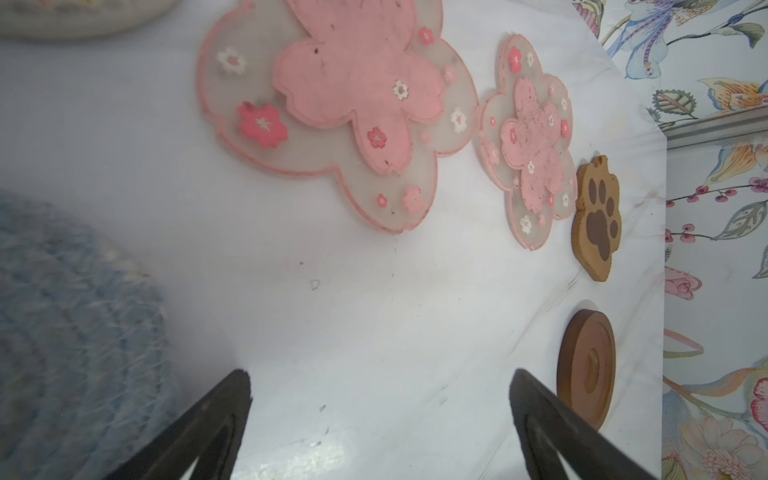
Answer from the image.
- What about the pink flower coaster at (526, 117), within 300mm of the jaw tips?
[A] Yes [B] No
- A
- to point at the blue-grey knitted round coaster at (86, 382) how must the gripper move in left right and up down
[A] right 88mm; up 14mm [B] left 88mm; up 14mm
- B
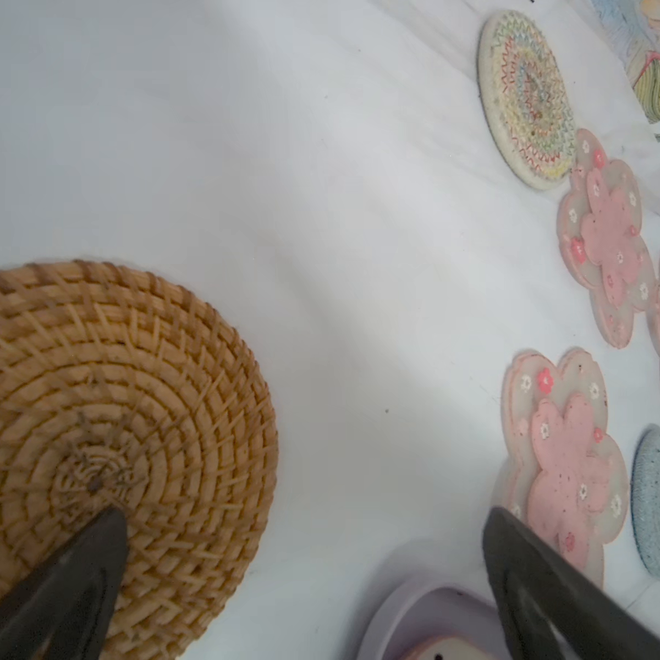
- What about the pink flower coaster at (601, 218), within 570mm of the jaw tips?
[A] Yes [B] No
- A
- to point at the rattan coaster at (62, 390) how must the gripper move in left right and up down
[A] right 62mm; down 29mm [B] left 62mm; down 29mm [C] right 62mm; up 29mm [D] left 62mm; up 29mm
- D
